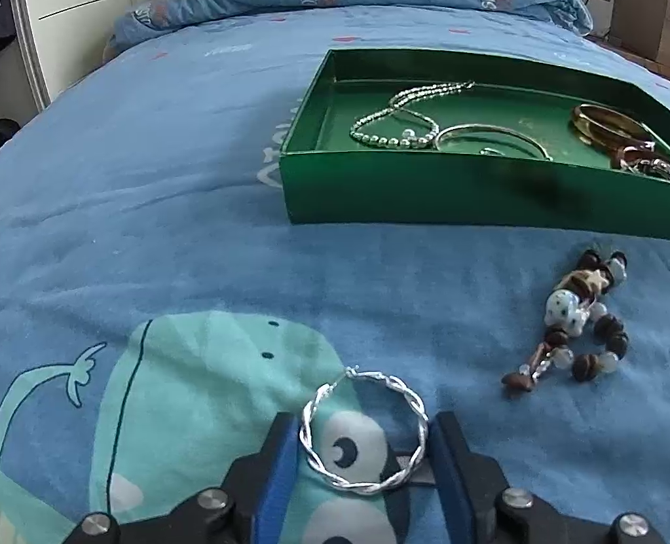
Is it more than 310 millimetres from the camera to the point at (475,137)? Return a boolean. false
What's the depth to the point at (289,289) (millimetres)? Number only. 154
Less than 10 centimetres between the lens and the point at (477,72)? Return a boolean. false
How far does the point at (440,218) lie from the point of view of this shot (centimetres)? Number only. 17
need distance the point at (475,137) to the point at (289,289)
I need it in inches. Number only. 6
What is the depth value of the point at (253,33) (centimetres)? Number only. 66
